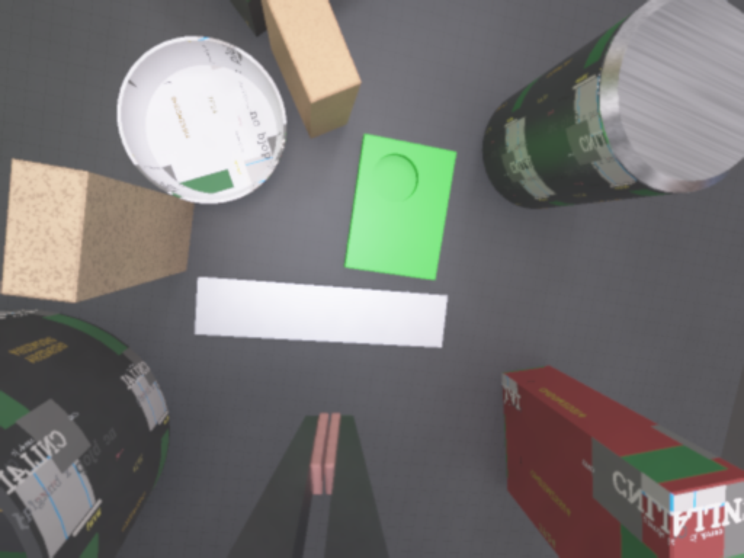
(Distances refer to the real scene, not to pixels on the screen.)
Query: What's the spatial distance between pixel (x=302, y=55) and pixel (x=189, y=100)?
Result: 9 cm
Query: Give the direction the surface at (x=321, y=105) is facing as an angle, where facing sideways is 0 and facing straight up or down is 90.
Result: 1°
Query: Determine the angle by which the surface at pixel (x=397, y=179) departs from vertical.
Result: 90°
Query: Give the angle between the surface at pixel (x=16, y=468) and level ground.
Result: 90°
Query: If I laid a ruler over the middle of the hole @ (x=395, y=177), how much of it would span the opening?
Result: 3 cm
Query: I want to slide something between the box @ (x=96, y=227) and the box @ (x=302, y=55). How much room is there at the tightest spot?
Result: 8 cm
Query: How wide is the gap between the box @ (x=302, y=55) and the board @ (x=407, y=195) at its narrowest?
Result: 1 cm
